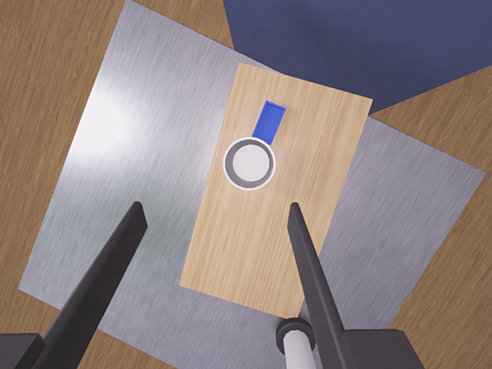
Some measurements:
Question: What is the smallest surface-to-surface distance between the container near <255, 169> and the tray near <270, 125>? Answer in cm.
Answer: around 0.8 cm

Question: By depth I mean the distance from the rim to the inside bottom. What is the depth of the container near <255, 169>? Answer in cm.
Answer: around 8.5 cm

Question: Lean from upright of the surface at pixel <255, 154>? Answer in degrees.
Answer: around 90°

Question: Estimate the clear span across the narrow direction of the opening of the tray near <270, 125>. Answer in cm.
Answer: around 3.7 cm

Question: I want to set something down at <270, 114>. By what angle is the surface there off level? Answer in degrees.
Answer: around 0°

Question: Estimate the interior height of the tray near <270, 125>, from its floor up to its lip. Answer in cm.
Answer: around 0.8 cm

